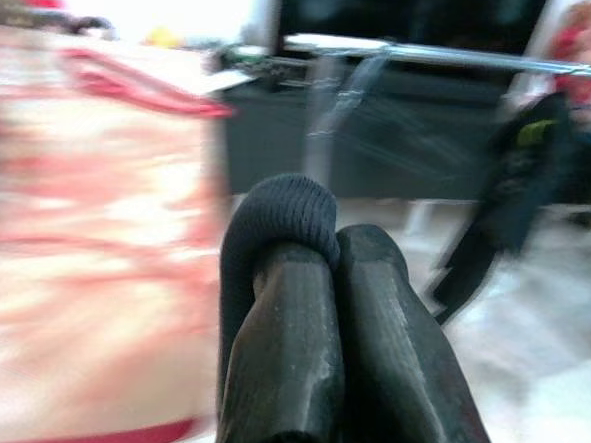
Along the camera's viewing axis, the spot at <35, 109> is 491 millimeters out.
Going straight from the spot at <478, 262> to the spot at <64, 431> covers 909 millimeters.
From the lens, the spot at <43, 339> is about 204 millimeters away.
Of the pair the spot at <64, 431> and the spot at <59, 88>, the one farther out is the spot at <59, 88>.
In this image, the depth of the spot at <25, 427> is roughly 170 millimeters.
